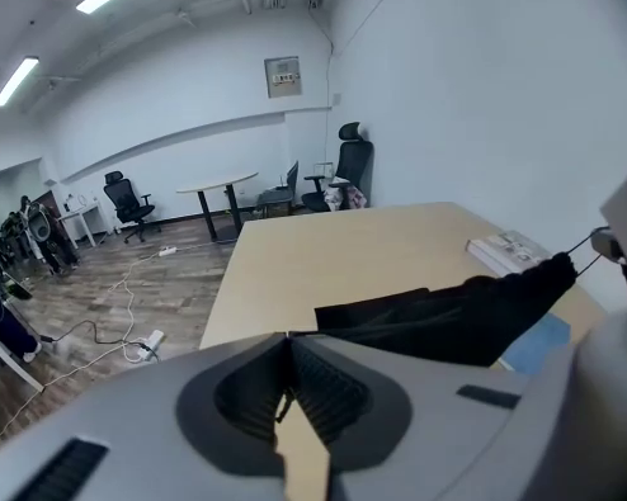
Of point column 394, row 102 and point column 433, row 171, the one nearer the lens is point column 433, row 171.
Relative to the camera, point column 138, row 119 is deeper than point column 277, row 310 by 1.43 m.
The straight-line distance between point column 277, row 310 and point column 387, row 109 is 1.66 m.
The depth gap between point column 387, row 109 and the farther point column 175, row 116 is 0.69 m.
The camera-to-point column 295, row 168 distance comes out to 2.05 m.
